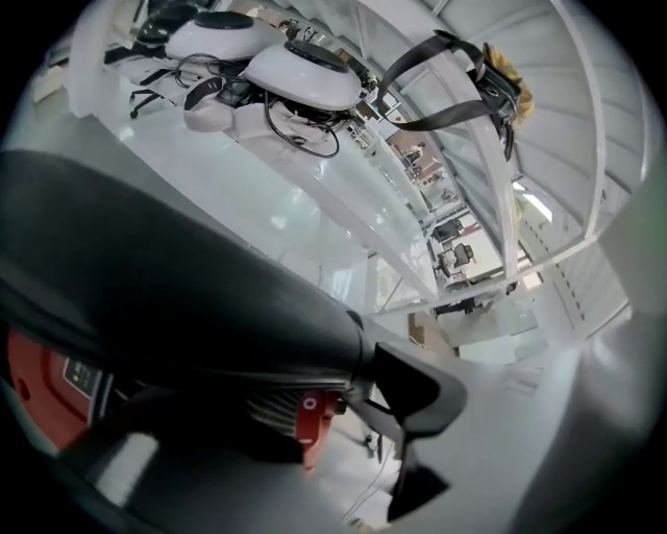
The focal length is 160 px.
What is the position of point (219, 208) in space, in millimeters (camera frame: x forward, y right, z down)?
(614, -555, -278)

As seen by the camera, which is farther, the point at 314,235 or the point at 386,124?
the point at 386,124

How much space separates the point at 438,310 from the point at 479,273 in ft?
5.166

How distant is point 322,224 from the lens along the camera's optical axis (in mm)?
1042

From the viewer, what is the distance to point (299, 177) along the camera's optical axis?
0.347 meters

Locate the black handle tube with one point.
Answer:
[156, 272]

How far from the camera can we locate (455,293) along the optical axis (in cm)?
61.8

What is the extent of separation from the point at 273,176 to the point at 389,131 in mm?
4312

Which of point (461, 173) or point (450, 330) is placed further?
point (450, 330)

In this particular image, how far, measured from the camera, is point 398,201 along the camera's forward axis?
0.833 metres

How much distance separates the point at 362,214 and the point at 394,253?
17.0 centimetres

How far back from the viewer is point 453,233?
3.689 meters

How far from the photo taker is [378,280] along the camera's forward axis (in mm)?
1282

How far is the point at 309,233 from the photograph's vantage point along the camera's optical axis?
92.3 cm

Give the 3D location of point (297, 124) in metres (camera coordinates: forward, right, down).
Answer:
(0.310, -0.100, -0.360)

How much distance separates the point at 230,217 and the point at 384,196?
71.9 cm

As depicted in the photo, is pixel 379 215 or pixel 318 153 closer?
pixel 318 153

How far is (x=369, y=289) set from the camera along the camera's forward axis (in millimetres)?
1129
